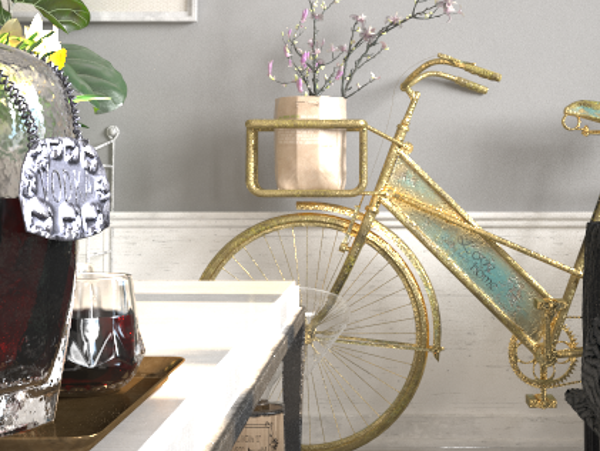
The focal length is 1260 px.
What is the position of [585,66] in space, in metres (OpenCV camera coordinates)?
(0.75, -0.41, 3.25)

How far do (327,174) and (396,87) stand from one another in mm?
380

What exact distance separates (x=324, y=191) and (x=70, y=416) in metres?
2.25

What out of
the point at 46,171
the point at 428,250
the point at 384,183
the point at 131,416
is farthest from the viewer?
the point at 428,250

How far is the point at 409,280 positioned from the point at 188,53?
84 cm

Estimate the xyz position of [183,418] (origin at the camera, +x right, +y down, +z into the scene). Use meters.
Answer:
(-0.08, 0.13, 0.86)

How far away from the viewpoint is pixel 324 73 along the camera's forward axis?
3291 mm

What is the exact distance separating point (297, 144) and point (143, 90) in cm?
52

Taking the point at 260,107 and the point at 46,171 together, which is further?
the point at 260,107

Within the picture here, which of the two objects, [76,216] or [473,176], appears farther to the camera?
[473,176]

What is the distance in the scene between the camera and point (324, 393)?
3.31 meters

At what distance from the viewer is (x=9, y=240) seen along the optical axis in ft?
2.36

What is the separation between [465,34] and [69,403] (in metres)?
2.55

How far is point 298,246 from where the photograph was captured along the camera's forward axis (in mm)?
3307

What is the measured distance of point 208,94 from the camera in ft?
10.9

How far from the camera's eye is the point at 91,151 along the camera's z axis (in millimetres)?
778

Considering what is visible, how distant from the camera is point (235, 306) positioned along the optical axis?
1595mm

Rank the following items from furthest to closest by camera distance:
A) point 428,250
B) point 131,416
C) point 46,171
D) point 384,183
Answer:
1. point 428,250
2. point 384,183
3. point 131,416
4. point 46,171

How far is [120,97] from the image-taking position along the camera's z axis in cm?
306

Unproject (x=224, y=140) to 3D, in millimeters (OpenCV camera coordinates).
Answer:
(-197, -223, 3313)

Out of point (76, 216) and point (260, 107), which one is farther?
point (260, 107)

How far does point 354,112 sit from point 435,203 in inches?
14.5

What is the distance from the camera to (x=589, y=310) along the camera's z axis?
8.82ft
